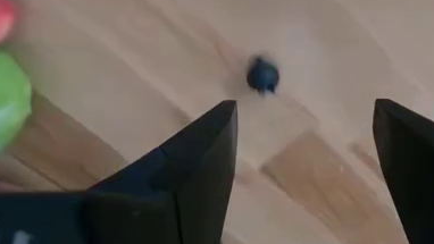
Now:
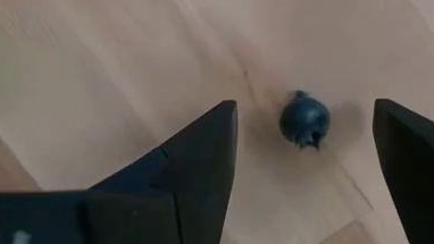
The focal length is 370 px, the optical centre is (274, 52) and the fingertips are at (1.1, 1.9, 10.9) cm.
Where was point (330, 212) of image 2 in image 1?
[289, 128]
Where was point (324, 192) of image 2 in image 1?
[283, 116]
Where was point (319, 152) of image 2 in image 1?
[275, 94]
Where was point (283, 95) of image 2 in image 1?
[247, 62]
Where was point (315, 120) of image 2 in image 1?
[269, 76]
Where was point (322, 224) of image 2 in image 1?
[284, 136]
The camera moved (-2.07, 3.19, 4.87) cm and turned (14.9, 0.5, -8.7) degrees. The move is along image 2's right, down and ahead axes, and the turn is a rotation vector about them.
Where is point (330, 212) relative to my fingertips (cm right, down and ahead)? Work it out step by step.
In image 1: (289, 128)
Lens distortion: small
Without the rotation = (289, 128) rotated by (-14.9, -0.5, 8.7) degrees = (266, 237)
Shift in x = 266 - 330 = -64 px
Pixels from centre = 266 - 274 = -8 px
Depth = (focal length * move right - pixels from centre * move ahead) / shift = (370 * (-2.07) - (-8) * 4.87) / (-64) = (-765.9 - (-38.96)) / (-64) = -726.94 / (-64) = 11.4 cm
Right of the camera = (x - centre x) * depth / focal length = (330 - 274) * 11.4 / 370 = 1.7 cm
Down from the camera = (y - centre y) * depth / focal length = (212 - 52) * 11.4 / 370 = 4.9 cm
Offset = (right, down, depth) - fingertips = (1.7, 4.9, 11.4) - (1.1, 1.9, 10.9) = (0.6, 3.0, 0.5) cm
Between the fingers? no
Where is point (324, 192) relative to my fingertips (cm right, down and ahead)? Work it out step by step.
In image 1: (283, 116)
Lens distortion: small
Without the rotation = (283, 116) rotated by (-14.9, -0.5, 8.7) degrees = (262, 222)
Shift in x = 262 - 324 = -62 px
Pixels from centre = 262 - 274 = -12 px
Depth = (focal length * move right - pixels from centre * move ahead) / shift = (370 * (-2.07) - (-12) * 4.87) / (-62) = (-765.9 - (-58.44)) / (-62) = -707.46 / (-62) = 11.4 cm
Right of the camera = (x - centre x) * depth / focal length = (324 - 274) * 11.4 / 370 = 1.5 cm
Down from the camera = (y - centre y) * depth / focal length = (192 - 52) * 11.4 / 370 = 4.3 cm
Offset = (right, down, depth) - fingertips = (1.5, 4.3, 11.4) - (1.1, 1.9, 10.9) = (0.4, 2.4, 0.5) cm
Between the fingers? no
